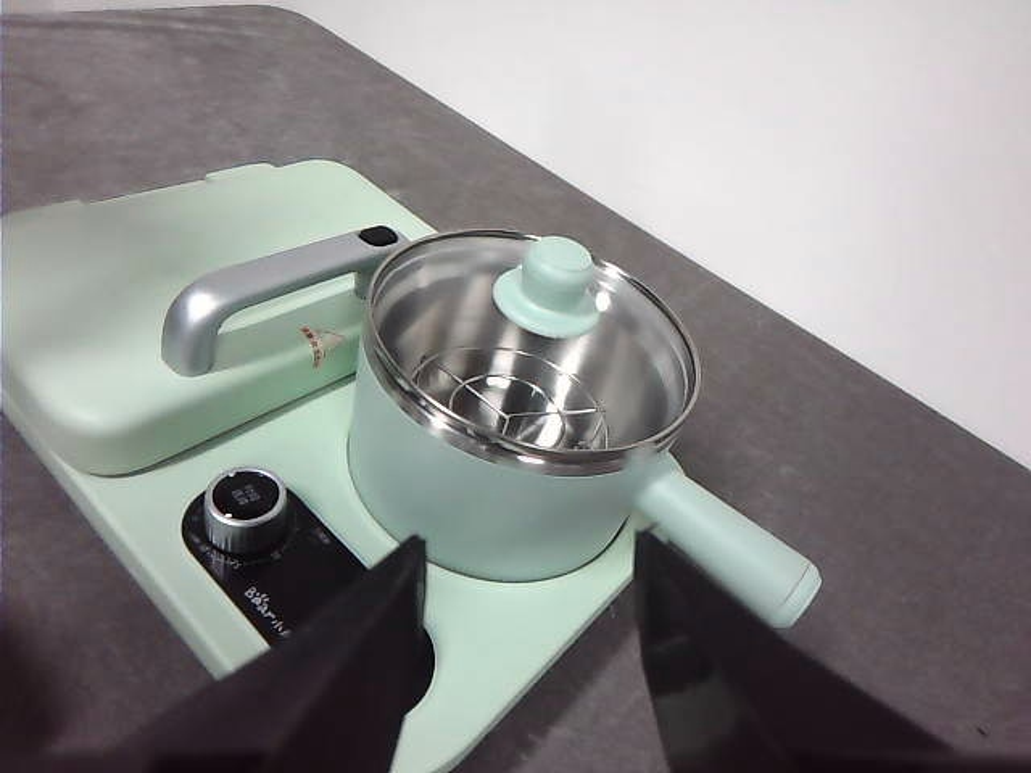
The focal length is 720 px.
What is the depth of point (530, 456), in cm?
28.3
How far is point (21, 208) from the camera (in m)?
0.530
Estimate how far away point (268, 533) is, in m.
0.311
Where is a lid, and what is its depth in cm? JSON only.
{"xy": [527, 350], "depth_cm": 39.0}
